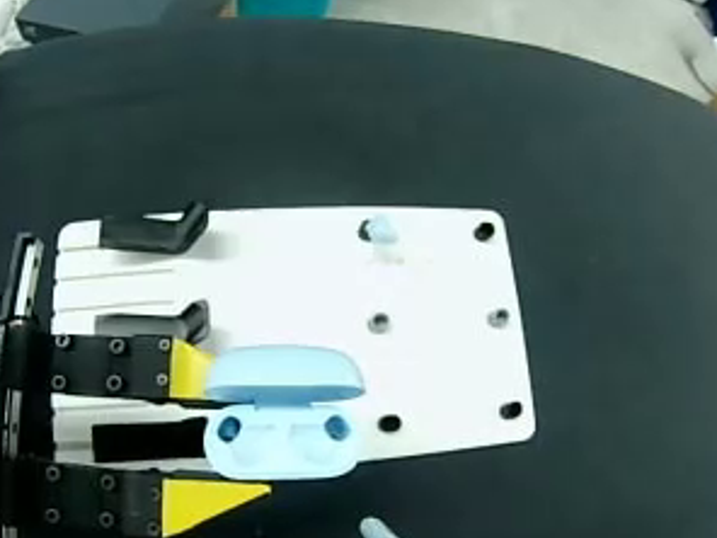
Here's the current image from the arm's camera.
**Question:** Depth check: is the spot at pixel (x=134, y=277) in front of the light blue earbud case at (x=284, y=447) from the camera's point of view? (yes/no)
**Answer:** No.

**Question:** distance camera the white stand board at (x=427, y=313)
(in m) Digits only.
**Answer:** 0.32

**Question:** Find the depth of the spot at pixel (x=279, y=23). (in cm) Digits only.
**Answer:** 39

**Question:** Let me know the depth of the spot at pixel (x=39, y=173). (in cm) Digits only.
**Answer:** 31

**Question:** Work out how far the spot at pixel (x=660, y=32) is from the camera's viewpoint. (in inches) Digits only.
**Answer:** 73

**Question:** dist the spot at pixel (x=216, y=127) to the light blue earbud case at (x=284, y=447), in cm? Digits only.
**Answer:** 26

